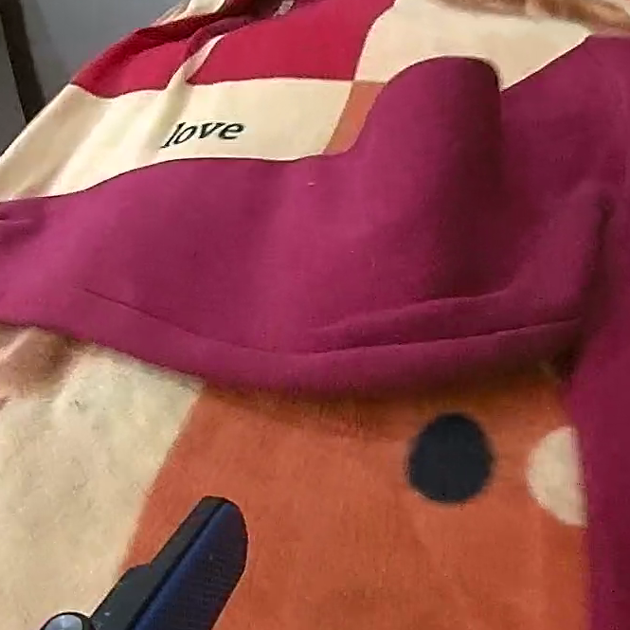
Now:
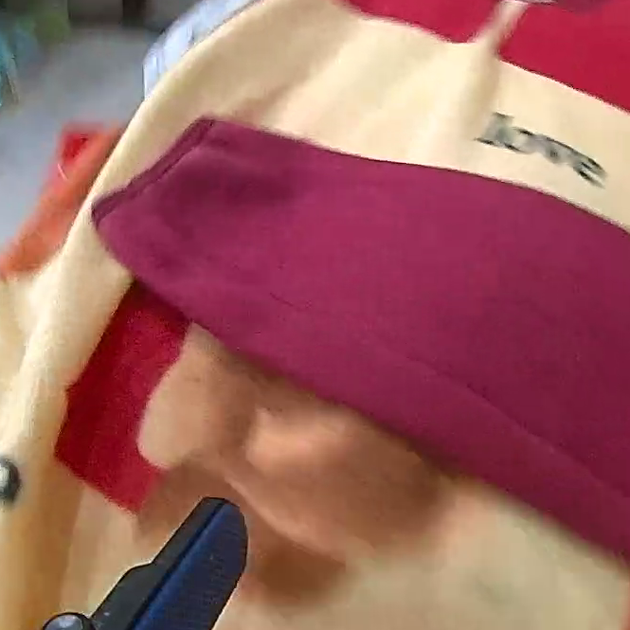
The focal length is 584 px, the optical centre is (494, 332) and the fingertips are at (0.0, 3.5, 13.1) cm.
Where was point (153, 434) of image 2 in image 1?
out of view
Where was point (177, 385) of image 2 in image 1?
out of view
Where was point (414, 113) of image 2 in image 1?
[127, 148]
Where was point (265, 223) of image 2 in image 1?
[22, 250]
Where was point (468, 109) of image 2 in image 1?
[156, 130]
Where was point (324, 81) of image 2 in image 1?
[79, 155]
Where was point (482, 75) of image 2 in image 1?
[172, 102]
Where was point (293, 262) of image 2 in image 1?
[33, 263]
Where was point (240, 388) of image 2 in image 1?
out of view
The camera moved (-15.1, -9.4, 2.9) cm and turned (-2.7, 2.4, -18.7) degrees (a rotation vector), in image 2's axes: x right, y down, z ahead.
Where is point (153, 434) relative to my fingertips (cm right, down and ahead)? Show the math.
In image 1: out of view, so can't triangulate
Depth by eye ≈ 13.6 cm
Right of the camera ≈ -9.2 cm
Down from the camera ≈ 2.8 cm
Offset = (right, down, depth) - fingertips = (-9.2, 2.8, 13.6) - (0.0, 3.5, 13.1) = (-9.2, -0.7, 0.5) cm
Between the fingers? no
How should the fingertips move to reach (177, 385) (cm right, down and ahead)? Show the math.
In image 1: out of view, so can't triangulate
Depth by eye ≈ 14.7 cm
Right of the camera ≈ -9.0 cm
Down from the camera ≈ 1.5 cm
Offset = (right, down, depth) - fingertips = (-9.0, 1.5, 14.7) - (0.0, 3.5, 13.1) = (-9.0, -2.0, 1.6) cm
Between the fingers? no
